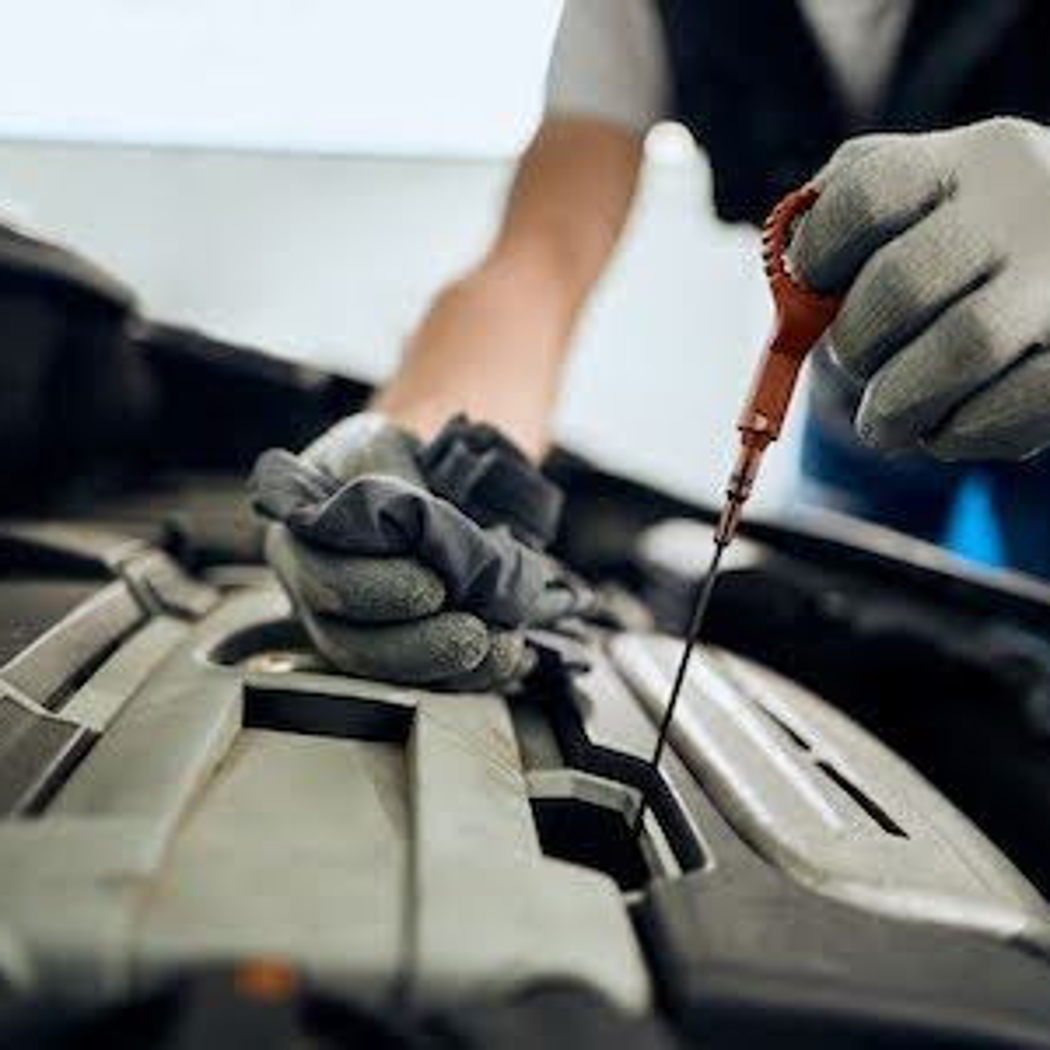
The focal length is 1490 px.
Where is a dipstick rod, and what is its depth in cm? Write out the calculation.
Position in the image: (680, 677)
Edge pixels: (635, 831), (719, 544)
Size in pixels = √((719 − 635)² + (831 − 544)²) = 299 px
Real size ≈ 11.0 cm
Depth = focal length × real size ÷ size in pixels = 1490 × 11.0 ÷ 299 = 54.8 cm
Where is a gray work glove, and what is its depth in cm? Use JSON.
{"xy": [1009, 285], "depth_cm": 52.1}
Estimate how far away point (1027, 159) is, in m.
0.527
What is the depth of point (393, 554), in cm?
58.1
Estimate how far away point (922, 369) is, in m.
0.538
